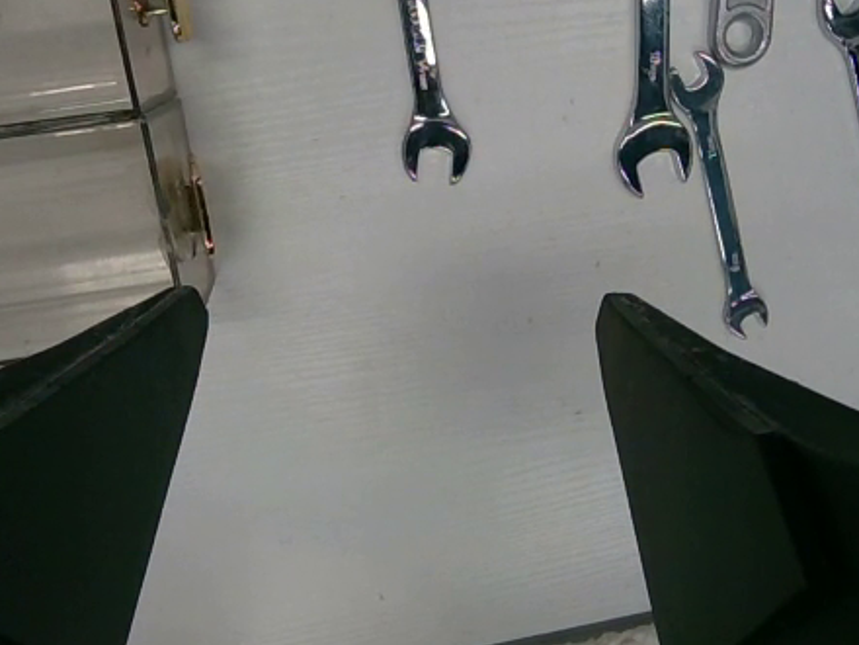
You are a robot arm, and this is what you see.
### On a slide of this picture viewed from its printed side, which way from the small wrench near <740, 20> is the stubby open-end wrench near <432, 128>, right or left?
left

### If a finger tracing straight across the picture must touch the small wrench near <740, 20> before the stubby open-end wrench near <432, 128>, does it start from the right or left?
right

### Does a band rising from the image's bottom edge touch the stubby open-end wrench near <432, 128> before it touches the small wrench near <740, 20>?
yes

### If this picture were rotated 90 degrees clockwise, which of the small wrench near <740, 20> or the stubby open-end wrench near <432, 128> would be further left?
the stubby open-end wrench

